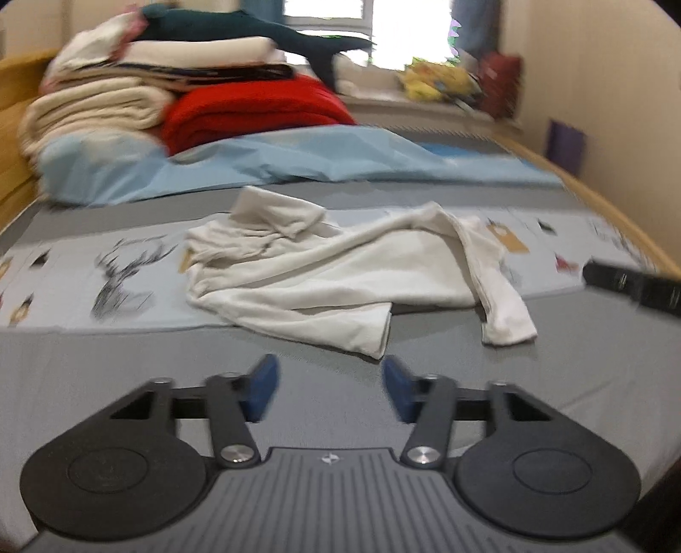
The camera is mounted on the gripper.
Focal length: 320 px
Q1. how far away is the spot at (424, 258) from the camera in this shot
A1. 18.0 in

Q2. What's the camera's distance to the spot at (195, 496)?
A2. 1.8 in

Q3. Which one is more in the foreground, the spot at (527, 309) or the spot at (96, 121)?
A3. the spot at (527, 309)

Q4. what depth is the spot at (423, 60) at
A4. 51.3 in

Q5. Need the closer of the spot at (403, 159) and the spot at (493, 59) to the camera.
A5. the spot at (403, 159)

